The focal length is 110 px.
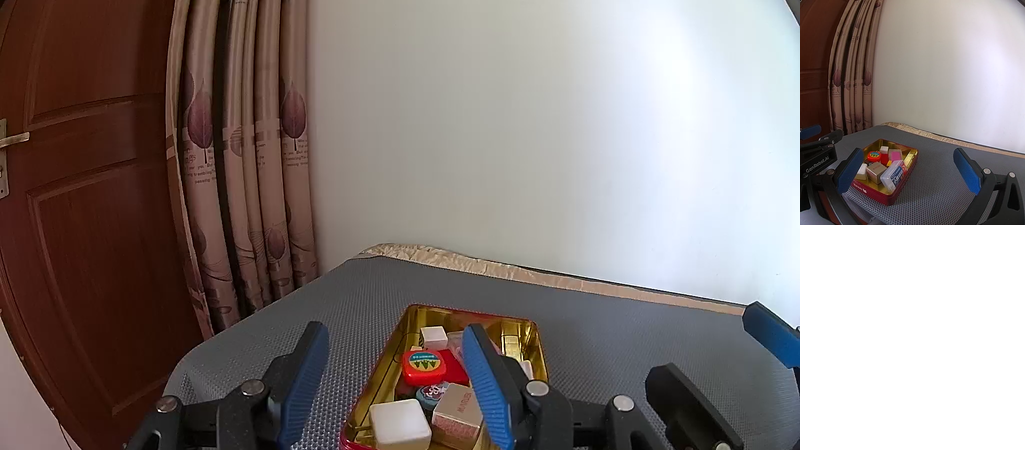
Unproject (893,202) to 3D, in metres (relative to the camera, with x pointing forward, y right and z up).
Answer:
(0.187, -0.045, -0.216)

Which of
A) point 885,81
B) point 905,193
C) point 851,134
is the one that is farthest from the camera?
point 885,81

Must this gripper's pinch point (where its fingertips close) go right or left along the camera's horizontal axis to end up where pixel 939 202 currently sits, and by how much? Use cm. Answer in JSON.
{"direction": "right", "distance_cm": 7.8}

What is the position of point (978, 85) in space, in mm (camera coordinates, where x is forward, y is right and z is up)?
(515, 380, 161)

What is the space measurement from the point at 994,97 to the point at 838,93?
105.9 cm

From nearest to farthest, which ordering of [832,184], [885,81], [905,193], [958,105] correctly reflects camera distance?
[832,184] < [905,193] < [958,105] < [885,81]

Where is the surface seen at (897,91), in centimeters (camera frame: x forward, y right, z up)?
(75.6, -11.1, 14.7)

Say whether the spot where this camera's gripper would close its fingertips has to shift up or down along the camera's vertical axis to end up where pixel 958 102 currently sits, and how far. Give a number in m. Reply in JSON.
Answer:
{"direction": "up", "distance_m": 0.102}

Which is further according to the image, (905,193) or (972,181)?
(905,193)

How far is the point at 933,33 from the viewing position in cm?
55.8

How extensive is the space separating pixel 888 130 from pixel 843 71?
58.7cm

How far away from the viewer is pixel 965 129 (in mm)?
593

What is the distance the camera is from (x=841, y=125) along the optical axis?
71.6 cm

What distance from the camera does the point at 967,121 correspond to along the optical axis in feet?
1.911

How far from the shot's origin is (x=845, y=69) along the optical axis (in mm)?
658

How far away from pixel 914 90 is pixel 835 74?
61.9 cm

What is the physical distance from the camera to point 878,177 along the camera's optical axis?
24.2 centimetres

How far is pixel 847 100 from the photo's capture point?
0.708 m

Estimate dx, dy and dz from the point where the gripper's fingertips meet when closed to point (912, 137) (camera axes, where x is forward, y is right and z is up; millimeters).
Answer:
(459, 1, -99)

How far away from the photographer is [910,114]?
73.7cm

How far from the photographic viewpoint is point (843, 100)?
0.706 metres

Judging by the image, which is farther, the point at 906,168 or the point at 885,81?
the point at 885,81

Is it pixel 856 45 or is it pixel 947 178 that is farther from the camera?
pixel 856 45

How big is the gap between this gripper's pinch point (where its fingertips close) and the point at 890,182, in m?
0.165

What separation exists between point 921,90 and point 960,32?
0.480 m

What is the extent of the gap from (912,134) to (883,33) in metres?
0.875

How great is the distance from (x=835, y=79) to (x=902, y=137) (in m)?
0.663
